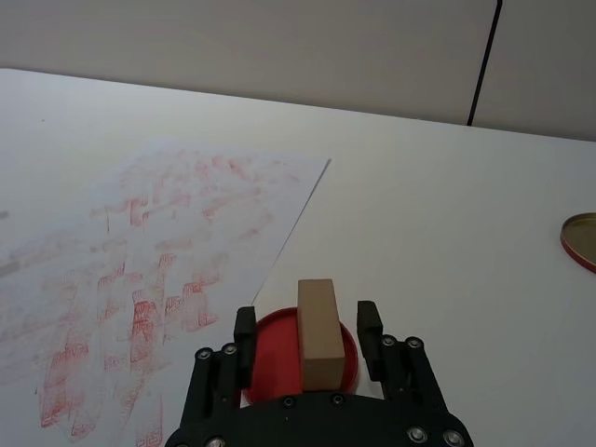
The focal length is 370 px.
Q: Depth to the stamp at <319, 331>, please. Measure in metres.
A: ~0.157m.
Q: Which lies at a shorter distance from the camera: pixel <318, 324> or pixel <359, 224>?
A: Pixel <318, 324>.
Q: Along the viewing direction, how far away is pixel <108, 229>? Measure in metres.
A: ~0.298m.
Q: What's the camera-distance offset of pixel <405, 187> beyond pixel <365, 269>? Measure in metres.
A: ~0.062m.
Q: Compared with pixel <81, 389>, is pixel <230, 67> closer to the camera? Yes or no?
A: No.
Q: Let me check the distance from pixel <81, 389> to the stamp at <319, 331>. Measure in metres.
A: ~0.140m.
